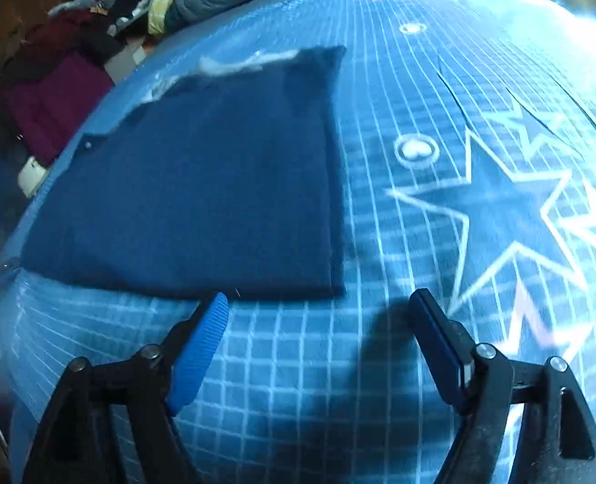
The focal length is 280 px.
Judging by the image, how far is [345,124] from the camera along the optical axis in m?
0.201

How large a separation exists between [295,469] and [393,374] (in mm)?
67

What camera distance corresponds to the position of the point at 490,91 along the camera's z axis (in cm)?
16.4

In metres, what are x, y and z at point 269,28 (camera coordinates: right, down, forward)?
(-0.068, -0.442, 0.460)

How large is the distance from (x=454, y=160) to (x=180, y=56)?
786 millimetres

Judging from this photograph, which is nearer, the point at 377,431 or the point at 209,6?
the point at 377,431

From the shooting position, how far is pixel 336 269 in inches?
5.73

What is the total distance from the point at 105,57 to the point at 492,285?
166.2 cm

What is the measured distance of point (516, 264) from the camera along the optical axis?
107 millimetres

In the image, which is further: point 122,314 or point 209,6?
point 209,6

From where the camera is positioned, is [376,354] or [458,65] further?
[458,65]

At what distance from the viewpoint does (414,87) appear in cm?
19.7

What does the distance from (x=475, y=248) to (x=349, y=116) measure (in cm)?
14.2

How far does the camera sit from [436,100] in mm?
180

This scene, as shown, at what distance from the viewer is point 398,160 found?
165mm

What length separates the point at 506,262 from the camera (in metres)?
0.111

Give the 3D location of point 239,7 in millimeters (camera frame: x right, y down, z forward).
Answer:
(-250, -918, 800)

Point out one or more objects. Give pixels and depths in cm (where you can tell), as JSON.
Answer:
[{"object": "purple garment", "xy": [57, 105]}, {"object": "blue checked bedspread", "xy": [479, 73], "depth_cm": 17.9}]
